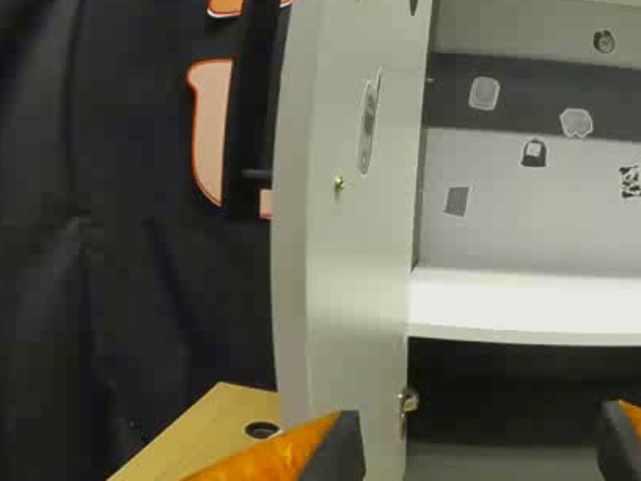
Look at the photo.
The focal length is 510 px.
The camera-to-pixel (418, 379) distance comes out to 28.0 inches.
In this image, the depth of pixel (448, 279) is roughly 24.3 inches.
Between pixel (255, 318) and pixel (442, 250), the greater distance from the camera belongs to pixel (255, 318).
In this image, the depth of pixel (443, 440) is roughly 21.4 inches.
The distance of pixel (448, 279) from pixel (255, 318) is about 20.5 inches.
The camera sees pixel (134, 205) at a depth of 40.5 inches.
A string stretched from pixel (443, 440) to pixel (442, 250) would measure 12.8 inches.
